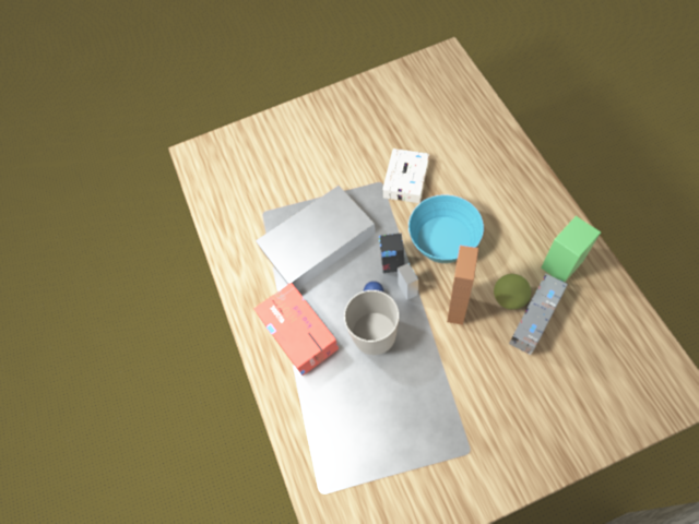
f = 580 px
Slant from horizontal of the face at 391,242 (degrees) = 0
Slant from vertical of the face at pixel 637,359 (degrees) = 90
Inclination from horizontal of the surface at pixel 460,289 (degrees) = 90
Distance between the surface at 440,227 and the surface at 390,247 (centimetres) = 15.7
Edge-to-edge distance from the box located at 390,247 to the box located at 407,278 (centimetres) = 2.0
